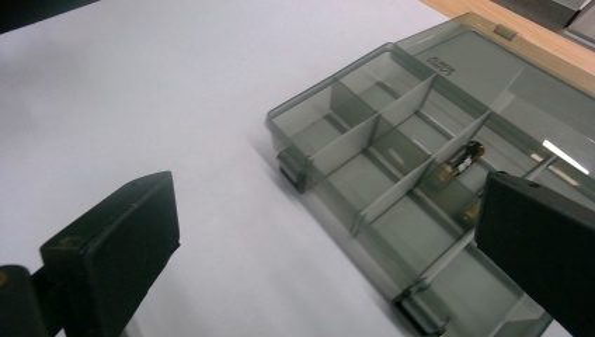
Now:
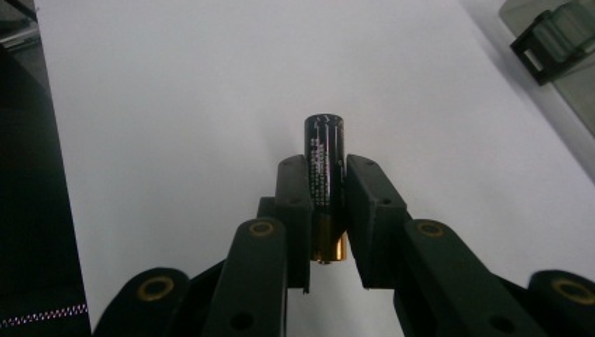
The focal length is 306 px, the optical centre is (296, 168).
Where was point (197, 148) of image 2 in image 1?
hidden
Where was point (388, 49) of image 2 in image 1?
[201, 190]
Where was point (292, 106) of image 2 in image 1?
hidden
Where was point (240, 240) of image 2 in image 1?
on the gripper
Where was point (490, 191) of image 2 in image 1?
[278, 279]
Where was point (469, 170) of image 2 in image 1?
[262, 267]
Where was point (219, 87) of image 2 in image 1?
hidden
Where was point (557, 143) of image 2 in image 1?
[321, 231]
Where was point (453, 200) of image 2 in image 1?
[253, 293]
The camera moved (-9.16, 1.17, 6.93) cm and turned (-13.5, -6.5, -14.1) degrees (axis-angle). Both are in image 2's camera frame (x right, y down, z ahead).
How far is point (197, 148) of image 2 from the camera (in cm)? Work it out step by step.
Same point in image 1: hidden, so can't triangulate
Estimated depth ≈ 15.3 cm
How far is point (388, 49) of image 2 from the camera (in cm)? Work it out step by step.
Same point in image 1: (201, 190)
Lens distortion: small
Without the rotation = (201, 190) rotated by (13.5, 6.5, 14.1) degrees = (243, 99)
Parallax in x = 243 - 388 = -145 px
Pixels from centre = 243 - 296 = -53 px
Depth = (focal length × move right - pixels from centre × move ahead) / parallax = (306 × (-9.16) - (-53) × 6.93) / (-145) = (-2802.96 - (-367.29)) / (-145) = -2435.67 / (-145) = 16.8 cm
